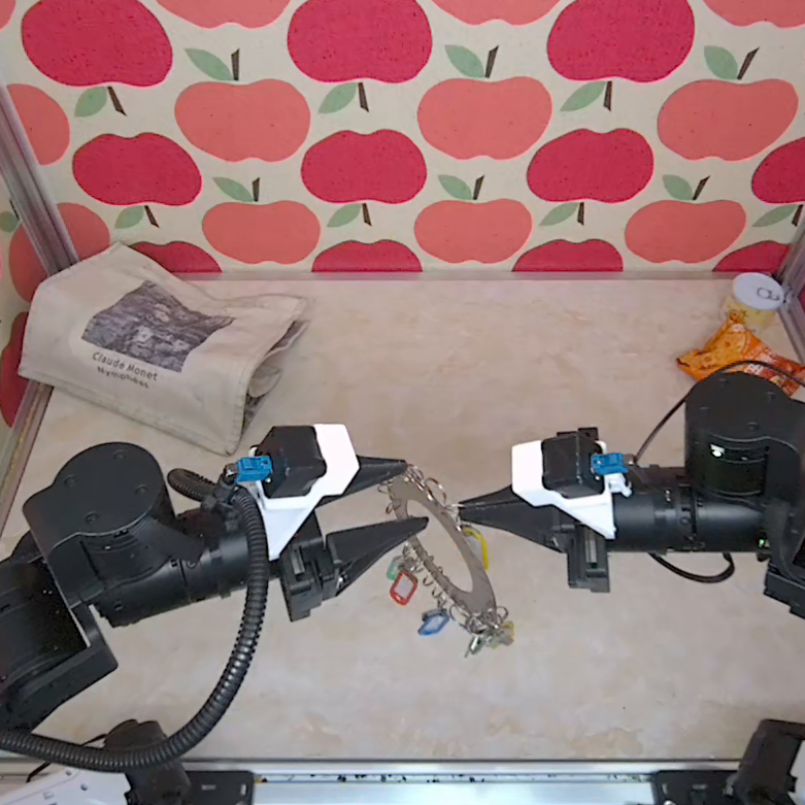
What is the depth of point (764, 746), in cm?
67.7
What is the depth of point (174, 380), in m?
1.02
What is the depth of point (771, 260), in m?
1.24
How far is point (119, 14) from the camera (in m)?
0.96
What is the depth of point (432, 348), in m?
1.15
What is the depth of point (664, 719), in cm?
81.1
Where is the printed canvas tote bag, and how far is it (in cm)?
(123, 333), 106.1 cm
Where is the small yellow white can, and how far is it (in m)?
(755, 294), 1.137 m
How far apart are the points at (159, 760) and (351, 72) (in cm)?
83.0
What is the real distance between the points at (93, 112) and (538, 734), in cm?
97.1
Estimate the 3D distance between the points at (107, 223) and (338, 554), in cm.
92.7
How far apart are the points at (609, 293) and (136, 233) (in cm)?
76.5
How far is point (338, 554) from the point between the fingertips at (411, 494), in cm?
8.1
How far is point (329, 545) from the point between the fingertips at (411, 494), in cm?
8.3
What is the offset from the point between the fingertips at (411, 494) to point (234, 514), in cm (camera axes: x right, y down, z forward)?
-11.1, 0.3, -4.9
